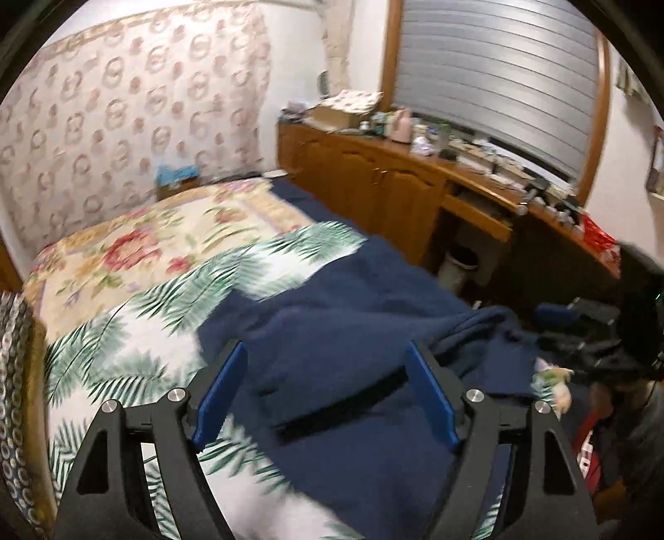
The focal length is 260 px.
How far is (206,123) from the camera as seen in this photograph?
1.41 meters

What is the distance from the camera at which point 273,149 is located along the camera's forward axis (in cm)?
186.8

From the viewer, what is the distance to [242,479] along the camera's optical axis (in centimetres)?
14.6

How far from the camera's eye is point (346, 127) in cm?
139.8

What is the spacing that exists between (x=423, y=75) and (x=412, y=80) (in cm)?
8.8

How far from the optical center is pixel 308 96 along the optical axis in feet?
5.69

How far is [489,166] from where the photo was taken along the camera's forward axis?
1092mm

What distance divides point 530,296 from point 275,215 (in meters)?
1.00

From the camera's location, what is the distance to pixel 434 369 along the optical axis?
0.09 metres

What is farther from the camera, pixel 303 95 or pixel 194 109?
pixel 303 95

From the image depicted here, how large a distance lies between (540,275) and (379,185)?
97.7 cm

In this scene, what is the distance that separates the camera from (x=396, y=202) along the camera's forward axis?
50.95 inches

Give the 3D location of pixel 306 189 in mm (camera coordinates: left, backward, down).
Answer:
(140, -1824, -676)

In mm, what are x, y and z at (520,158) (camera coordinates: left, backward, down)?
(-1077, -997, -672)

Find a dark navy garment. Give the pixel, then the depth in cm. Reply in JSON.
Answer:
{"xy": [344, 345], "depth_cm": 18.8}

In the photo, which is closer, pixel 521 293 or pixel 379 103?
pixel 521 293

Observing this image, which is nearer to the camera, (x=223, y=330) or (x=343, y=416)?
(x=343, y=416)

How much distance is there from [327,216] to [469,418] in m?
1.03
